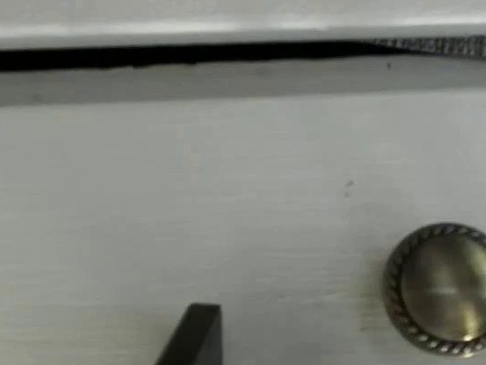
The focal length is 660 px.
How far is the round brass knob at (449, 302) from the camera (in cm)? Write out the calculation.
Real span ~ 3.1 cm
Edge pixels: (449, 223), (449, 356)
Span in the image = 356 - 223 = 133 px
Depth = focal length * real span / span in the image = 660 * 3.1 / 133 = 15.4 cm
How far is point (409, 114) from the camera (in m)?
0.17
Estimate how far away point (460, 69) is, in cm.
18.4
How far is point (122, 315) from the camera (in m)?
0.16
